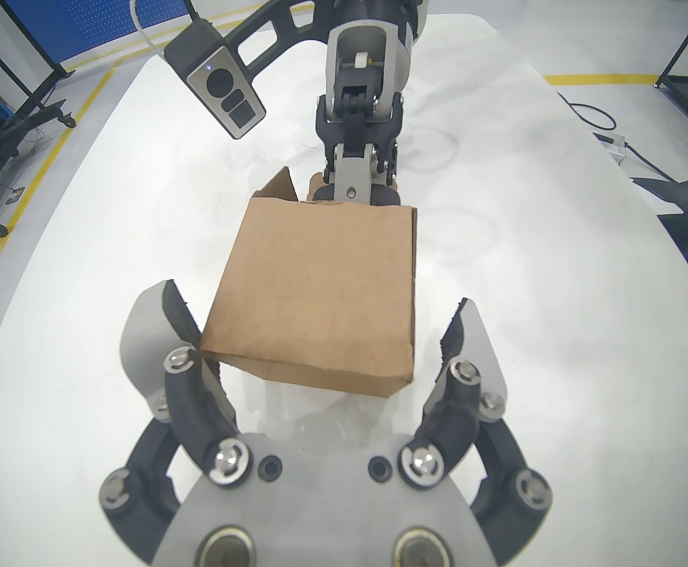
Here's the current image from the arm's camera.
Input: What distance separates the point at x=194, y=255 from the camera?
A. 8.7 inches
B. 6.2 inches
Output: A.
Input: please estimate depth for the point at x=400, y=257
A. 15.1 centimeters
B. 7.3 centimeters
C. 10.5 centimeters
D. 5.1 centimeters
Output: C.
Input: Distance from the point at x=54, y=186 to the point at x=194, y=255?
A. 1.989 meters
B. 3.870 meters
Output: A.
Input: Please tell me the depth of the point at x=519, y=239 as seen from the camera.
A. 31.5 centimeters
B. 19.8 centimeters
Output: B.
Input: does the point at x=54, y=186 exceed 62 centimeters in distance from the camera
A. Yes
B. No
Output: A.
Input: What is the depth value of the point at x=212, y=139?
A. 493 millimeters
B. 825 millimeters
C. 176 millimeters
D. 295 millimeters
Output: D.
